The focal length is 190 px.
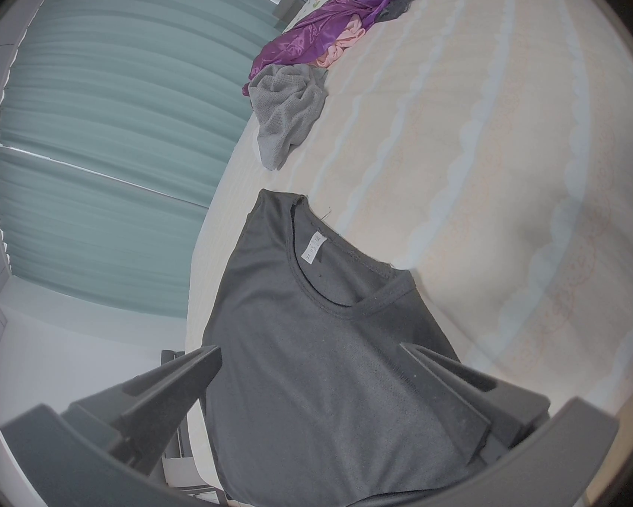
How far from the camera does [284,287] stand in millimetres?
232

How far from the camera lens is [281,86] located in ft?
0.851

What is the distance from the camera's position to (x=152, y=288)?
5.660 ft

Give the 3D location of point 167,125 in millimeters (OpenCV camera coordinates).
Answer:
(-1034, -905, 964)

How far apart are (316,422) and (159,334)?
2716mm

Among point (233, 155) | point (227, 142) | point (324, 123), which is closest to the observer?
point (324, 123)

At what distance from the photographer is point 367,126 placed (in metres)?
0.192

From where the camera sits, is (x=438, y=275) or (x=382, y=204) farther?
(x=382, y=204)

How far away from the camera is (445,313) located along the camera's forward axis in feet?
0.346

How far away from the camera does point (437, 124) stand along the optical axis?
0.128 meters

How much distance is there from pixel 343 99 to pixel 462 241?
262 millimetres

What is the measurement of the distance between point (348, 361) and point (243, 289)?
0.748 feet

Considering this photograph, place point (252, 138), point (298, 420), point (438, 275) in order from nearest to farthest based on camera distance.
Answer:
point (438, 275), point (298, 420), point (252, 138)

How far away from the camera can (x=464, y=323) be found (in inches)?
3.72

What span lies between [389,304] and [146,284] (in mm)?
2482

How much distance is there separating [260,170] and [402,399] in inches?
19.18

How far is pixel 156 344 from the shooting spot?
5.650ft

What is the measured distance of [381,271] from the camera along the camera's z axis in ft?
0.468

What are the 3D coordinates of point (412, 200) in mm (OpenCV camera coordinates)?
(75, -41, 139)

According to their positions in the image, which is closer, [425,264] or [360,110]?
[425,264]

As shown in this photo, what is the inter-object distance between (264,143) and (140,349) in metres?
2.616

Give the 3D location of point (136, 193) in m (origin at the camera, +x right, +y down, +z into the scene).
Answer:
(-1.435, -0.482, 1.126)
